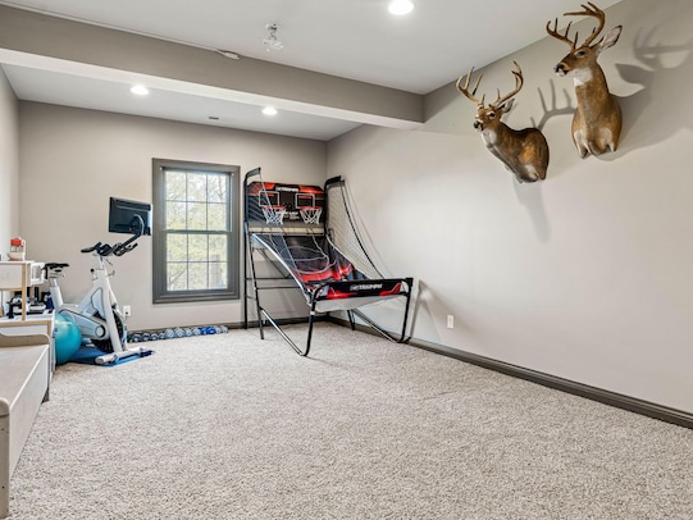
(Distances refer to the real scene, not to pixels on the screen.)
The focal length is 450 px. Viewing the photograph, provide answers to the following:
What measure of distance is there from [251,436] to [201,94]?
2.86 metres

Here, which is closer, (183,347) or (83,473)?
(83,473)

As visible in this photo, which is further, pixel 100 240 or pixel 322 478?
pixel 100 240

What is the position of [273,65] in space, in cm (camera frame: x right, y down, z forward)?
(-64, -169, 394)

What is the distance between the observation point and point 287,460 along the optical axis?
7.29 feet

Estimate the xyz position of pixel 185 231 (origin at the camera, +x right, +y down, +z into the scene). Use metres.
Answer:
(-2.06, -0.37, 5.80)

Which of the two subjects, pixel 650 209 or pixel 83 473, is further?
pixel 650 209

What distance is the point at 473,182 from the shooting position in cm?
410

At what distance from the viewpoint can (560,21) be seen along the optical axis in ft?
10.4

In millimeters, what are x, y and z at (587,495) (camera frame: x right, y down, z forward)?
(1018, 992, 1886)

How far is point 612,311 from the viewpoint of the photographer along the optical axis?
2.99 meters

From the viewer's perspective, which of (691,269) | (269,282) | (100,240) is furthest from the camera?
(269,282)

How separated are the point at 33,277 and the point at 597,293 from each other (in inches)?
172

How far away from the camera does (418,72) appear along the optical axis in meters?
4.13

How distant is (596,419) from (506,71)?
277cm

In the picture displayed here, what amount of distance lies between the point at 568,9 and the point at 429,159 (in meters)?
1.85

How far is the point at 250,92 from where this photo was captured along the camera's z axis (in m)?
3.86

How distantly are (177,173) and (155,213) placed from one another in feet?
1.92

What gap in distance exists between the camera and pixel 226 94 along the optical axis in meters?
3.87

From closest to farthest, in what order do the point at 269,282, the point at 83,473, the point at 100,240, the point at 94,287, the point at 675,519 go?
the point at 675,519, the point at 83,473, the point at 94,287, the point at 100,240, the point at 269,282

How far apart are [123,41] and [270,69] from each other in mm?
1144

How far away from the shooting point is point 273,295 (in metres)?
6.26

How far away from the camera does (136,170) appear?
5.43 metres
